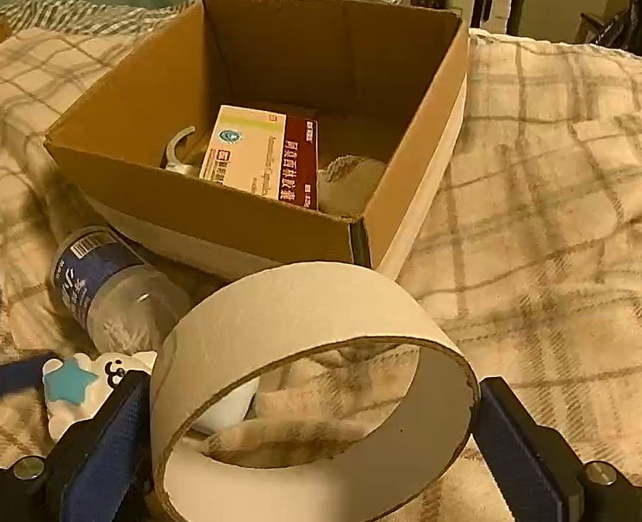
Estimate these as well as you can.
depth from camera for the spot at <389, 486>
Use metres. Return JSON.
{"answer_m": 0.125}

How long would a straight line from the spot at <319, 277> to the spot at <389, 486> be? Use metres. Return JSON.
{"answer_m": 0.074}

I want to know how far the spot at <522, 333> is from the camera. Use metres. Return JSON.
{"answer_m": 0.201}

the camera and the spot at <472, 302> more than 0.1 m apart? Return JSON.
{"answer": true}

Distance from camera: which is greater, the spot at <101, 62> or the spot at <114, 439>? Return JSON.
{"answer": "spot at <101, 62>"}

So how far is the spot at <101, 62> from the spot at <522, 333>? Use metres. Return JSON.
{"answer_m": 0.448}

